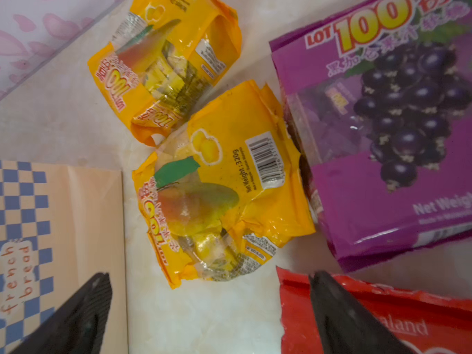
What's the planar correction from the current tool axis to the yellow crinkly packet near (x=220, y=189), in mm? Right: 12 mm / down: 22 mm
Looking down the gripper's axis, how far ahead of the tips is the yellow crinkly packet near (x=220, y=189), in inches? About 3.7 in
